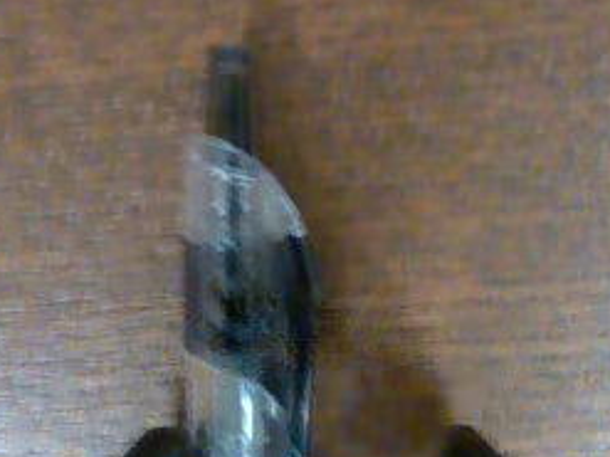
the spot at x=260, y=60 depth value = 0.093 m.
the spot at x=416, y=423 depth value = 0.100 m.
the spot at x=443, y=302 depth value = 0.097 m.
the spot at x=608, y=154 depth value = 0.092 m.
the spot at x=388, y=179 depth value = 0.094 m.
